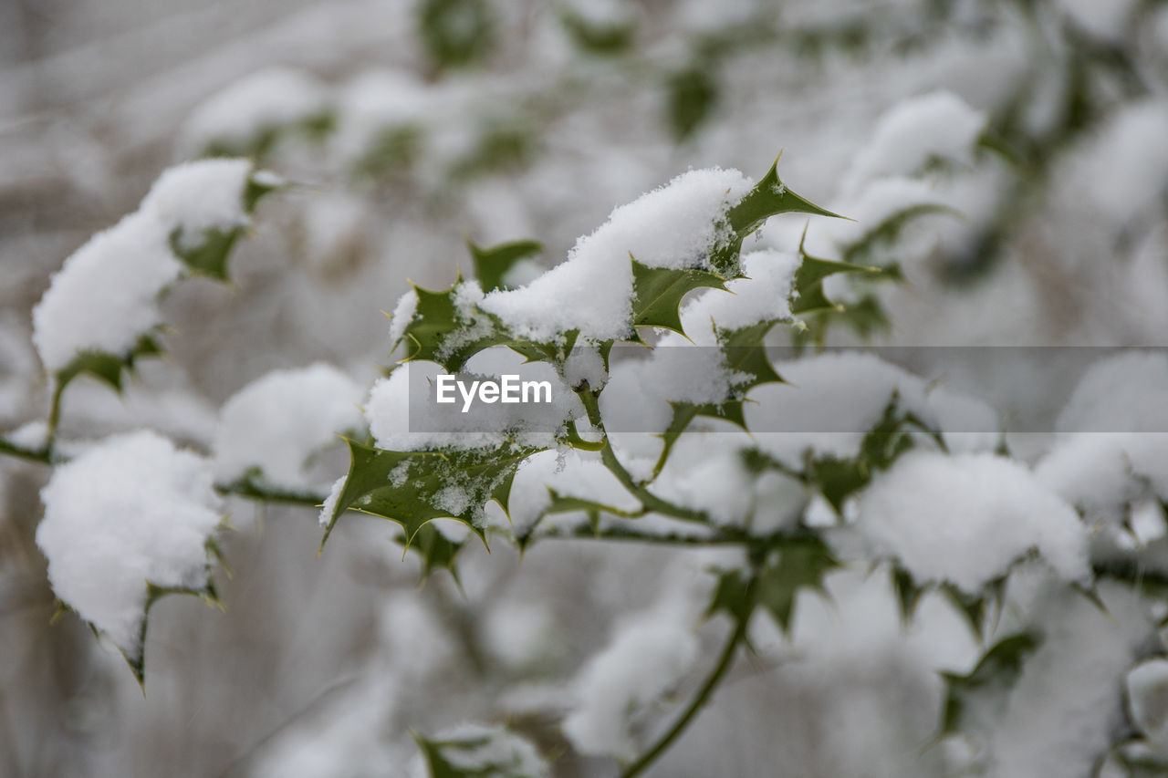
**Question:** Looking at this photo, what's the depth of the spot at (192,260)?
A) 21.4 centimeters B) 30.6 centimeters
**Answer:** A

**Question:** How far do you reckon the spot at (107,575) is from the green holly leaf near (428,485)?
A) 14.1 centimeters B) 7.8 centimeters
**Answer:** B

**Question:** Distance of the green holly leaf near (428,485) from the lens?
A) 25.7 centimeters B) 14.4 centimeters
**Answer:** B

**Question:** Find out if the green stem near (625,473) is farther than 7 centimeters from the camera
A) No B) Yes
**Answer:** B

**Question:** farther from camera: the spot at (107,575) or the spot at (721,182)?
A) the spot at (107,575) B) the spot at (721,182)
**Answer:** A

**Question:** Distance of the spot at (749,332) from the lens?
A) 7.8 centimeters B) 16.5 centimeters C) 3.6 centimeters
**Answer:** B

